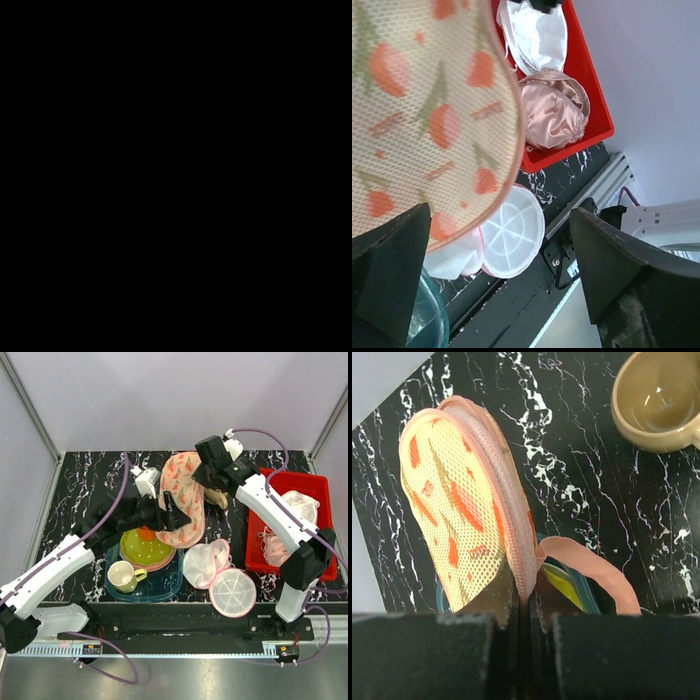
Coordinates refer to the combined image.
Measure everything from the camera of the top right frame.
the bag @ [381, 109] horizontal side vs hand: left
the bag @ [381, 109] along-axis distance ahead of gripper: 0.062 metres
